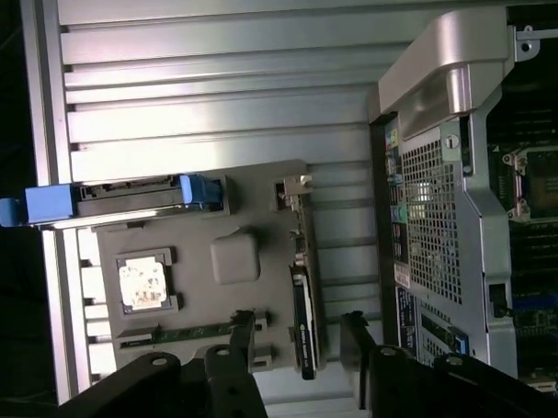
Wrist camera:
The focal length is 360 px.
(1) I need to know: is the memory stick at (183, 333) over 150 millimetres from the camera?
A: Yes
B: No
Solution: A
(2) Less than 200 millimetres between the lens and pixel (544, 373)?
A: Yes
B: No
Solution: B
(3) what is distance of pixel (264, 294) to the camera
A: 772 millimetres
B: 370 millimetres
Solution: B
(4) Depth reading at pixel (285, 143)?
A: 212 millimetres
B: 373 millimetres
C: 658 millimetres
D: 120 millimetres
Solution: B
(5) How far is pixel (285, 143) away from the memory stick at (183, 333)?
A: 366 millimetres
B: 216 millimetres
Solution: B
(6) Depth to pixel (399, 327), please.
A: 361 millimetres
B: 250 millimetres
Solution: A
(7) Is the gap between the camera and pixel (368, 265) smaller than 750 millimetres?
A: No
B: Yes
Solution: B
